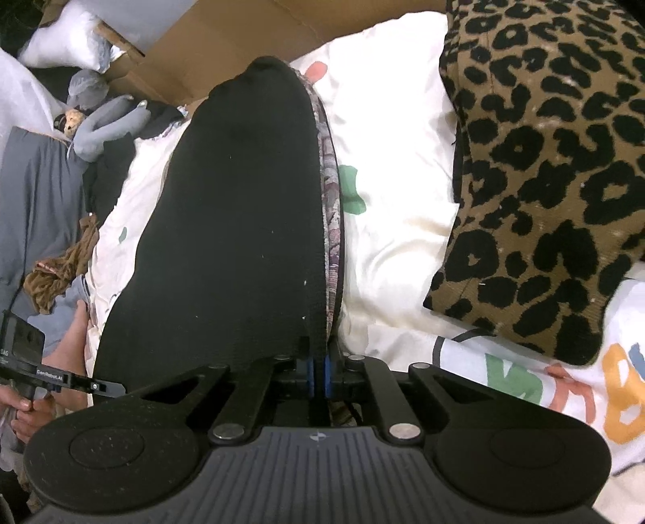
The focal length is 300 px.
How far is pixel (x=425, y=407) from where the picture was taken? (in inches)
Around 2.8 in.
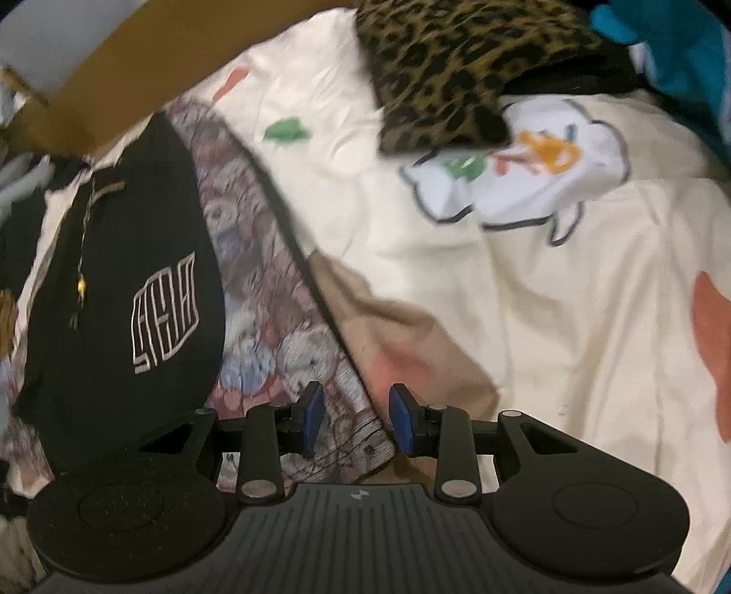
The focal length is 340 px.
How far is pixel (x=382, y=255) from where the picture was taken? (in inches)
Around 7.7 in.
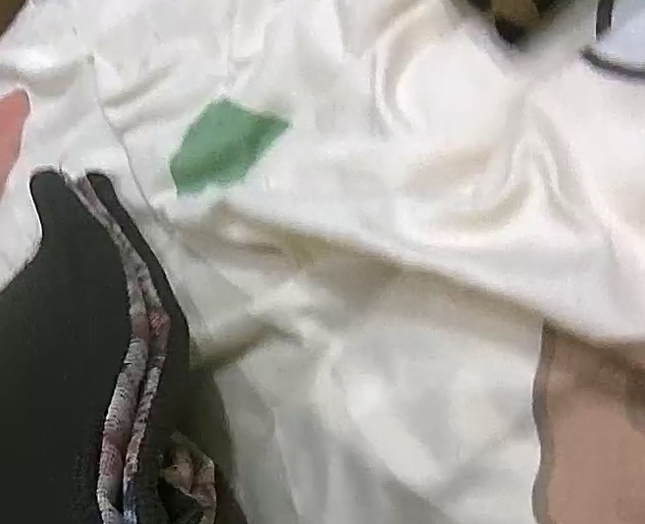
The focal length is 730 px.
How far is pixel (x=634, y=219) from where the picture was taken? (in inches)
Around 5.8 in.
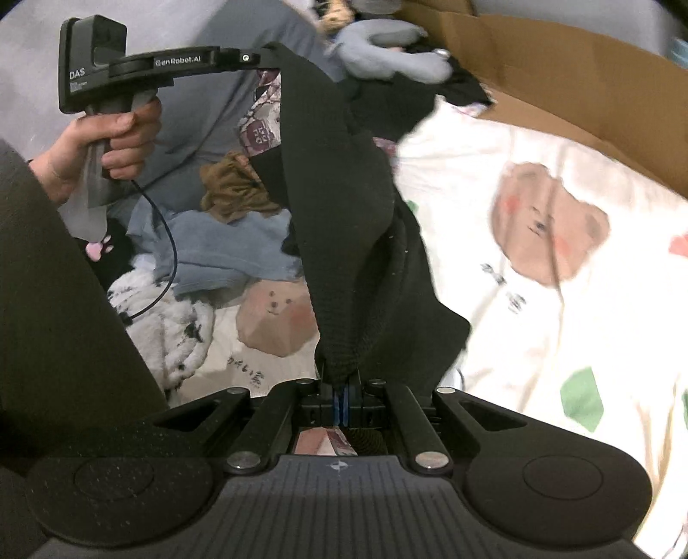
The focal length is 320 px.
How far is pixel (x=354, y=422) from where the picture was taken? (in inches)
Around 3.7 in.
